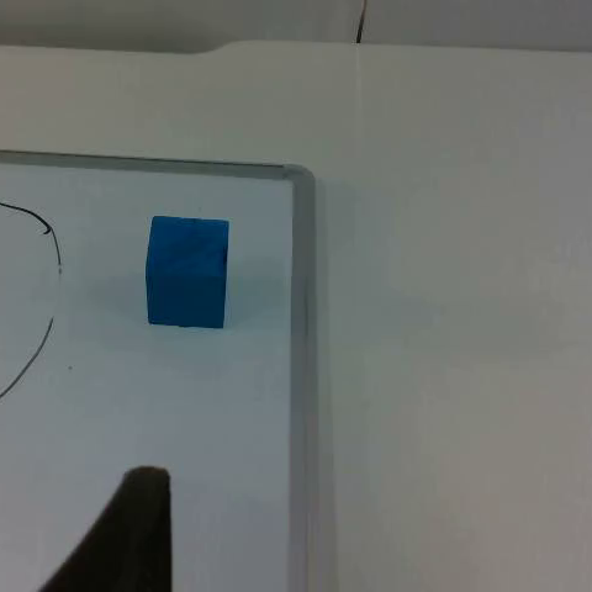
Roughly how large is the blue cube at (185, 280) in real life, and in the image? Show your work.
Real span ≈ 6.8 cm
Endpoints: (183, 325), (188, 218)
Span in pixels = √((188 - 183)² + (325 - 218)²) = 107 px
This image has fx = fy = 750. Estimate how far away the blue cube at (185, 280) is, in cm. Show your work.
Distance = focal length × real span / span in pixels = 750 × 6.8 / 107 = 47.7 cm
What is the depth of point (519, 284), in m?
0.509
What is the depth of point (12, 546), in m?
0.382
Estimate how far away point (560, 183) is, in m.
0.579
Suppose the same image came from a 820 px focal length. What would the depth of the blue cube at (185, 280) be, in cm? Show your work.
Distance = focal length × real span / span in pixels = 820 × 6.8 / 107 = 52.1 cm
